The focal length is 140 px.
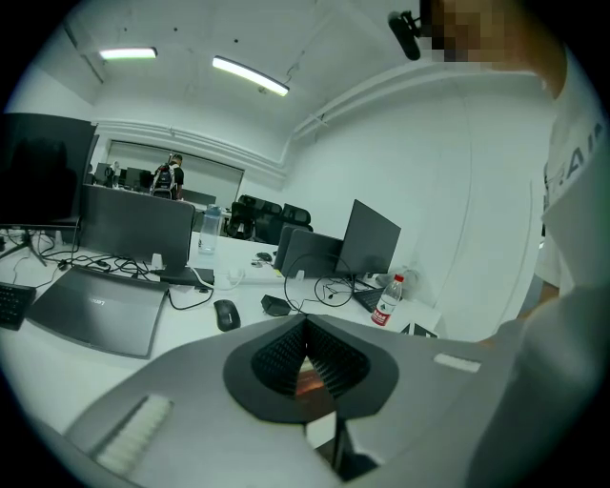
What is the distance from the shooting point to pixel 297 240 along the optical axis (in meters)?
0.647

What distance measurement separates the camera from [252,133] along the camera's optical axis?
2.727 metres

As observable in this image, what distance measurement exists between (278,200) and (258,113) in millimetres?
2192

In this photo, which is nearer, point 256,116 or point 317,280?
point 317,280

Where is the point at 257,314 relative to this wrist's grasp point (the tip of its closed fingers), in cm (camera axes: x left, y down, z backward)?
(14.9, 16.4, -29.3)

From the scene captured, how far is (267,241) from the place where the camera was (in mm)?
1422

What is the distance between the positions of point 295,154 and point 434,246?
351.1 centimetres

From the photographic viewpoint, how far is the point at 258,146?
2.906 meters

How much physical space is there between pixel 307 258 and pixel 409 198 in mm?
1205

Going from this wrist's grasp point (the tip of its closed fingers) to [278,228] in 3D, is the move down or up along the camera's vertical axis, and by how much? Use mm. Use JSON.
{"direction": "up", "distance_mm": 200}

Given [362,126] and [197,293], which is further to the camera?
[362,126]

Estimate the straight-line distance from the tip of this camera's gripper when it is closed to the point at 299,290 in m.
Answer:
0.543

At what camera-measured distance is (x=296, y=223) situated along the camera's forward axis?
149.1 cm

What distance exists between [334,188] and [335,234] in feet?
2.423

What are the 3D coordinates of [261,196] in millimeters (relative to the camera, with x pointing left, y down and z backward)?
(1065, -1172, -3451)

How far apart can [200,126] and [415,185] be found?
3.957 meters

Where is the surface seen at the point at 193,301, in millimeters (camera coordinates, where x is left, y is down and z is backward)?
(324, 171, -342)

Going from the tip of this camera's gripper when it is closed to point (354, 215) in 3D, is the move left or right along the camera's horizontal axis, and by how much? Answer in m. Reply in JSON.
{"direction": "right", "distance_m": 0.224}

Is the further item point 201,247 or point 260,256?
point 260,256

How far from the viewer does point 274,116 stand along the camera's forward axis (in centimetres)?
268.0

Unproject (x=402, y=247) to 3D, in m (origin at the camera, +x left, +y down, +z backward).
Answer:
(-0.910, 0.038, -1.174)

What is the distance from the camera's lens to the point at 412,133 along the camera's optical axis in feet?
3.701

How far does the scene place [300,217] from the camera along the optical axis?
58.86 inches

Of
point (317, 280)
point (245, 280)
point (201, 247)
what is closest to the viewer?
point (245, 280)

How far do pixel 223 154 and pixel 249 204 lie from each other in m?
1.458

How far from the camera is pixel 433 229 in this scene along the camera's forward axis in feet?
3.158

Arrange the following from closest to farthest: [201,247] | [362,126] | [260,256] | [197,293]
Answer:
[197,293] → [201,247] → [260,256] → [362,126]
